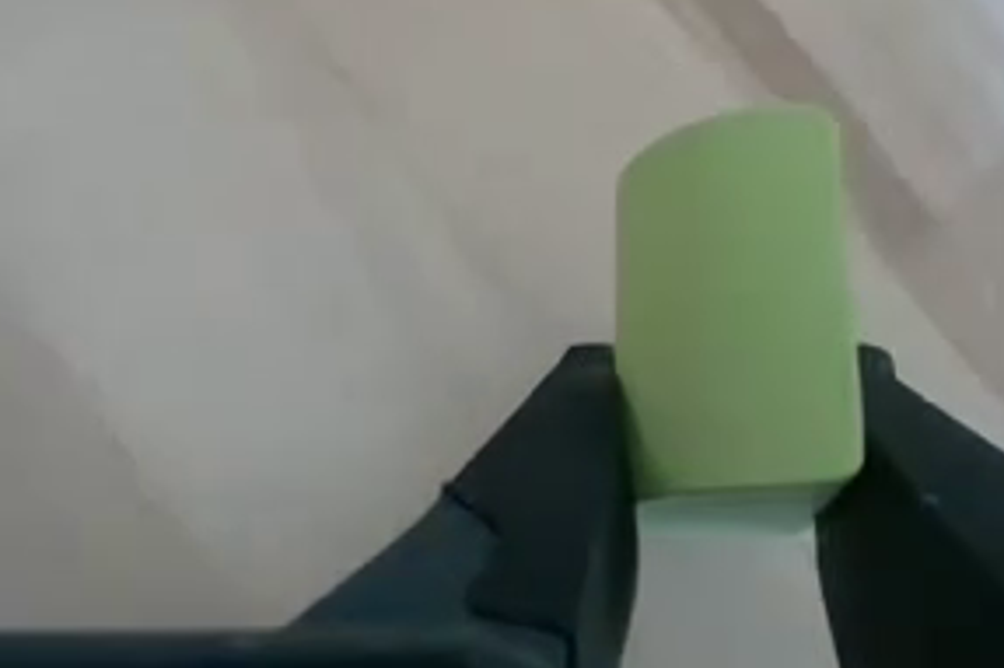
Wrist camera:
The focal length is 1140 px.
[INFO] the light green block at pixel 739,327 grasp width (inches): 0.8
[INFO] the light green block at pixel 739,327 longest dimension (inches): 1.2
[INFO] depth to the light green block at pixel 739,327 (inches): 3.6
